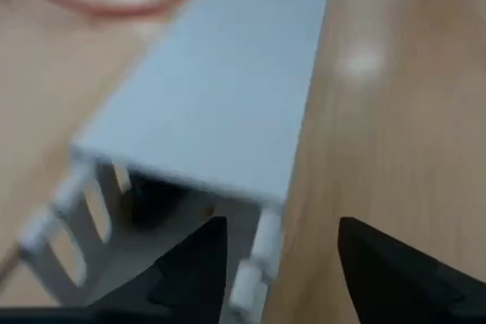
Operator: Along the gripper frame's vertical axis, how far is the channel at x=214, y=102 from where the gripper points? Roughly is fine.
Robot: 4 cm up
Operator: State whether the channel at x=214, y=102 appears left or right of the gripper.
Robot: Left
